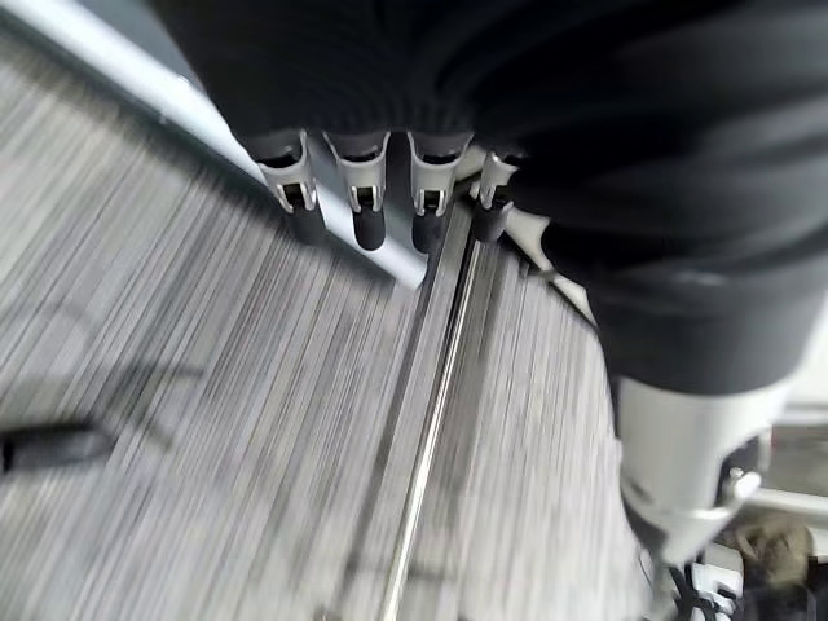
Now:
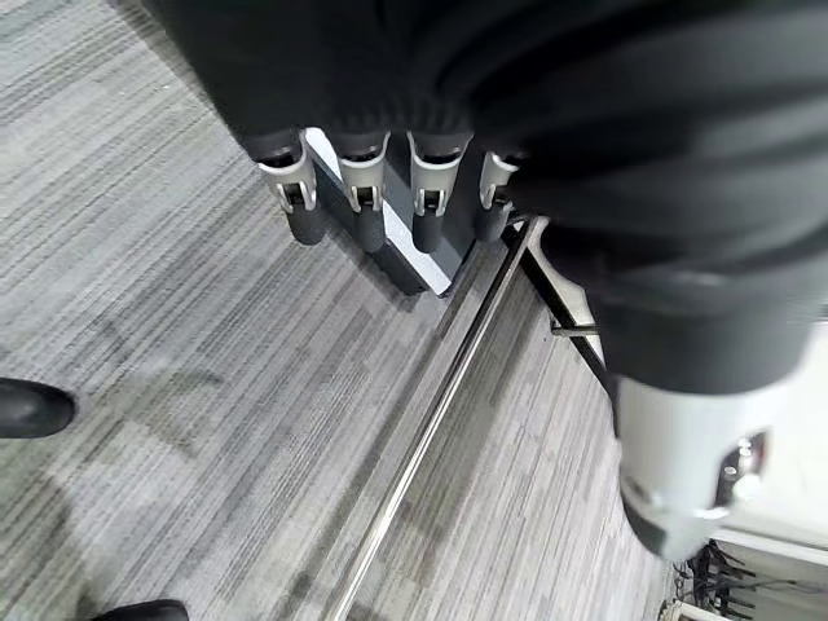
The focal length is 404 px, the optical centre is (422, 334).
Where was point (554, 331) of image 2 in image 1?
[523, 279]
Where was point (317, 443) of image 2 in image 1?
[336, 442]
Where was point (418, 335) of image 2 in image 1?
[401, 320]
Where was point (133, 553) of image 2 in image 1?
[207, 581]
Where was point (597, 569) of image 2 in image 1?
[593, 472]
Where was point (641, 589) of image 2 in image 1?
hidden
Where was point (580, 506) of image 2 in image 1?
[571, 424]
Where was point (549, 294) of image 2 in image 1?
[512, 241]
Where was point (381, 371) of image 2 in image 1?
[375, 364]
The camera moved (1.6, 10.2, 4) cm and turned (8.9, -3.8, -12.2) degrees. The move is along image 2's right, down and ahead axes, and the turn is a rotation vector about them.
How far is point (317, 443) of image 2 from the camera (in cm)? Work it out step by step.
Match in image 1: (336, 442)
Lens distortion: small
Corrected for the turn = (336, 442) rotated by (-8.9, 3.8, 12.2) degrees = (331, 491)
Parallax in y = 491 - 443 = 48 px
Pixels from centre = 491 - 334 = 157 px
Depth = (focal length * move down - pixels from centre * move ahead) / parallax = (404 * 10.2 - 157 * 4) / 48 = (4120.8 - 628) / 48 = 3492.8 / 48 = 72.8 cm
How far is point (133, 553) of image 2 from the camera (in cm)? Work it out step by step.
Match in image 1: (207, 581)
Lens distortion: small
Corrected for the turn = (207, 581) rotated by (-8.9, 3.8, 12.2) degrees = (163, 610)
Parallax in y = 610 - 553 = 57 px
Pixels from centre = 610 - 334 = 276 px
Depth = (focal length * move down - pixels from centre * move ahead) / parallax = (404 * 10.2 - 276 * 4) / 57 = (4120.8 - 1104) / 57 = 3016.8 / 57 = 52.9 cm
